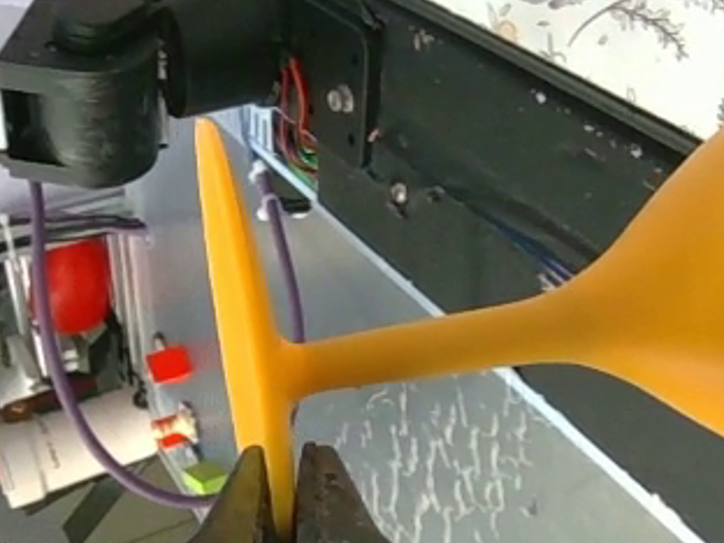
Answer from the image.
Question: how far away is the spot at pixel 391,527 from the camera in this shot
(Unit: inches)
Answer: 22.8 in.

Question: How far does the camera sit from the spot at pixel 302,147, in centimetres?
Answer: 55.1 cm.

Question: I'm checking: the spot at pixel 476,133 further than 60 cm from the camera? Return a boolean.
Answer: False

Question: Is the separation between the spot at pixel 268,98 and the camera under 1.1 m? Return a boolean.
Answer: True

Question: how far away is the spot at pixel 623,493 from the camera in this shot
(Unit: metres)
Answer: 0.390 m.

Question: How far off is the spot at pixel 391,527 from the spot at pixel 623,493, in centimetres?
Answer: 21.7 cm.

